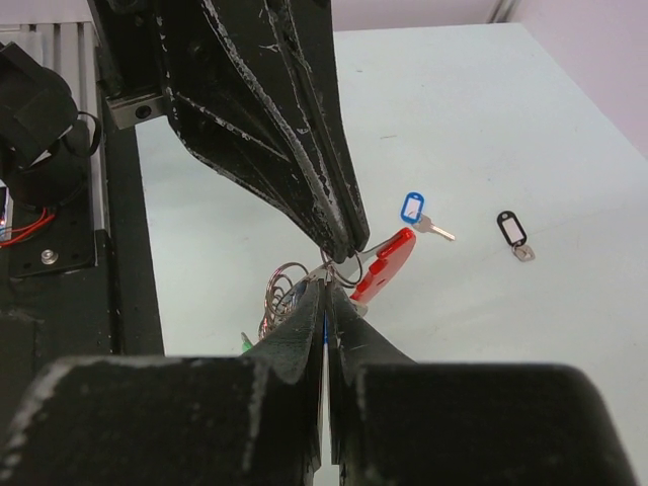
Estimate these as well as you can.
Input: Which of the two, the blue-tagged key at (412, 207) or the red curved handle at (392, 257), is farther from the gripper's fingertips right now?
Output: The blue-tagged key
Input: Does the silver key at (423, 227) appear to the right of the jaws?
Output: Yes
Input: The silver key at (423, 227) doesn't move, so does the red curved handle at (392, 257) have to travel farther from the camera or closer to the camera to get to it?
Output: Farther
